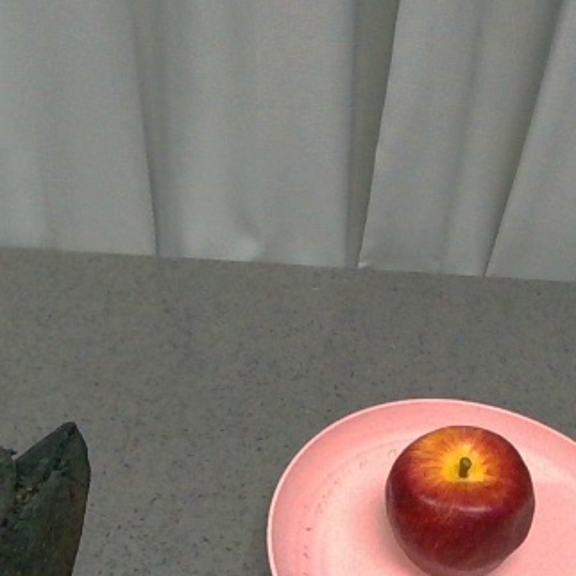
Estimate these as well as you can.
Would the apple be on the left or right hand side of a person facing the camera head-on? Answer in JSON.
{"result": "left"}
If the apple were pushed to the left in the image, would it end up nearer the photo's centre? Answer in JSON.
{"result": "yes"}
